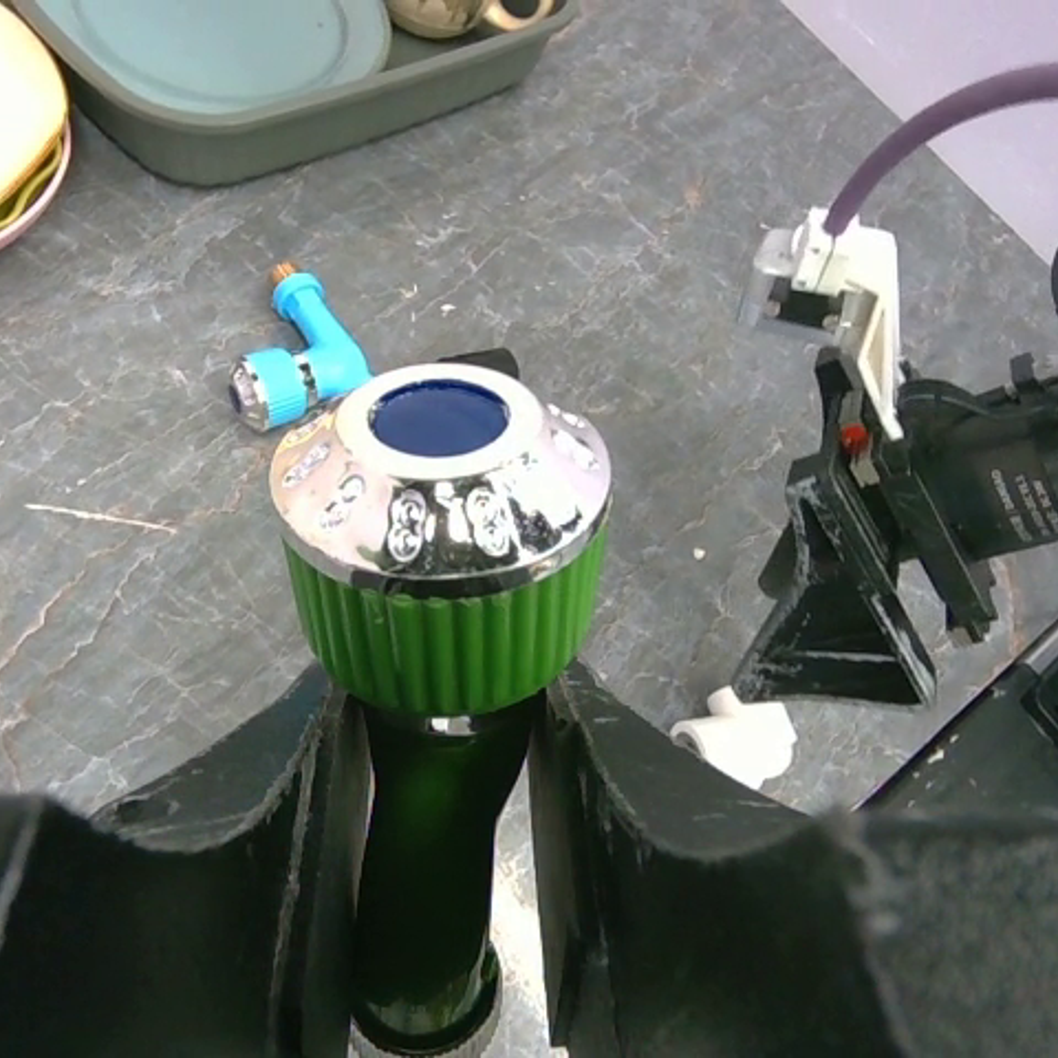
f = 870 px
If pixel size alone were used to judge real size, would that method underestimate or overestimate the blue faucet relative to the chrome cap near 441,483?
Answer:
underestimate
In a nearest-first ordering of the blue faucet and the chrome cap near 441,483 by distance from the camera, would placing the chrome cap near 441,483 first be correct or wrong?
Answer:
correct
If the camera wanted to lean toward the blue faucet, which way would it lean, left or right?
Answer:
left
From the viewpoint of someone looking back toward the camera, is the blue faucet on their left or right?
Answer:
right
